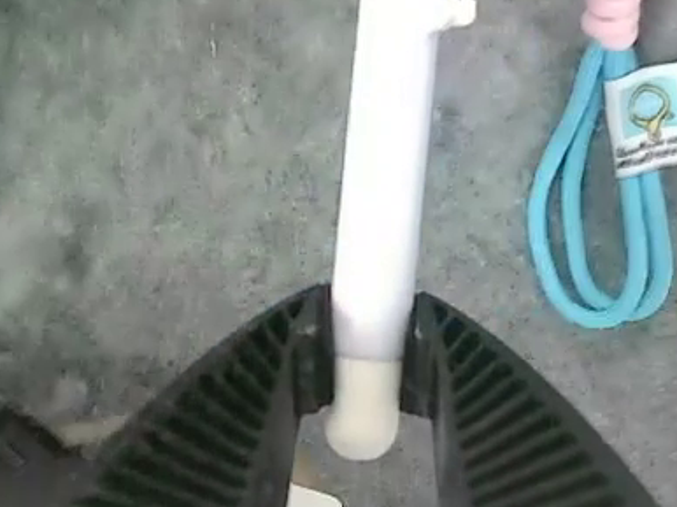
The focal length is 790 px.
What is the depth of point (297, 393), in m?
0.114
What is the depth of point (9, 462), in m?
0.237
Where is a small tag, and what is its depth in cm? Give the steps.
Position in the image: (656, 107)
Endpoints: (649, 66), (668, 164)
Size in the image = √((668 - 649)² + (164 - 66)²) = 100 px
Actual size ≈ 2.9 cm
Distance = focal length × actual size / size in the image = 790 × 2.9 / 100 = 22.9 cm
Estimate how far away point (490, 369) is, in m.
0.111
